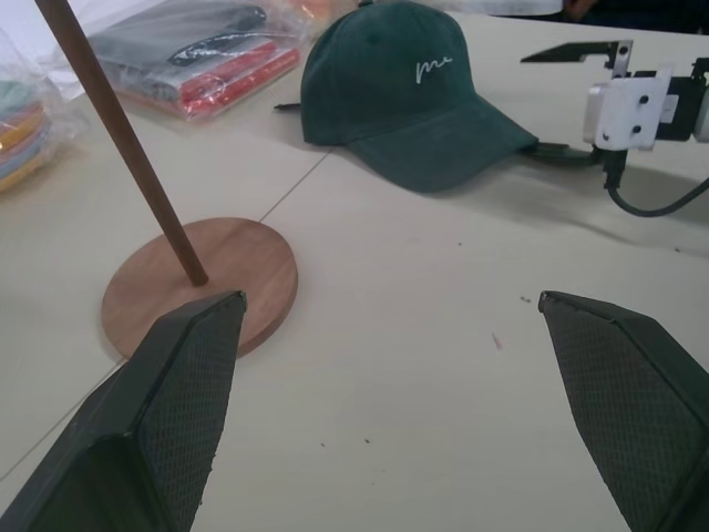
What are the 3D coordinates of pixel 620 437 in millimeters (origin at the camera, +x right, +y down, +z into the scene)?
(45, 29, 74)

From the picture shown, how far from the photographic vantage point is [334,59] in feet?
1.334

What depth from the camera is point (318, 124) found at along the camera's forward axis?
0.435 meters

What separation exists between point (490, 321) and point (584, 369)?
0.683ft

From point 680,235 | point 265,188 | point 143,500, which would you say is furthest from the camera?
point 265,188

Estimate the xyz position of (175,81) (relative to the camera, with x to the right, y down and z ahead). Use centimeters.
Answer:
(-20.1, -21.0, 48.8)

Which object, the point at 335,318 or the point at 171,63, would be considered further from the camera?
the point at 171,63

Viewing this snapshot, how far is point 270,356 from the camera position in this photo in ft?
0.940

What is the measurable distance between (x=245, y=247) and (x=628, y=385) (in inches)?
11.91

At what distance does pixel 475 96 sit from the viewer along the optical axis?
1.404 ft

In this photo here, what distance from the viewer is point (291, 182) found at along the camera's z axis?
1.365 feet

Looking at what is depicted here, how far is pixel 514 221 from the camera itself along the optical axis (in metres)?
0.355

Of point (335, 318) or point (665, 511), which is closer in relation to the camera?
point (665, 511)

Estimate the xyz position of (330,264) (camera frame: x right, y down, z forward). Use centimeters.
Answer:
(-1.9, -0.3, 33.8)

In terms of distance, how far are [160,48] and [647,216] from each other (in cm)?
53.1

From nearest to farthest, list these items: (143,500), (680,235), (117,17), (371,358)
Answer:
(143,500)
(371,358)
(680,235)
(117,17)

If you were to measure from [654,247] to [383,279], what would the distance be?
0.202 m

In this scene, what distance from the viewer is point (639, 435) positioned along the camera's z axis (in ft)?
0.229

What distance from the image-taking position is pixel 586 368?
8.4cm

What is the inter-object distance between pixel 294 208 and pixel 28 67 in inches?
16.37

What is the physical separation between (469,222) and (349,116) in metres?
0.155

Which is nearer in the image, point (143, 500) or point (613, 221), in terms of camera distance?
point (143, 500)

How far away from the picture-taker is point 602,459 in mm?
79
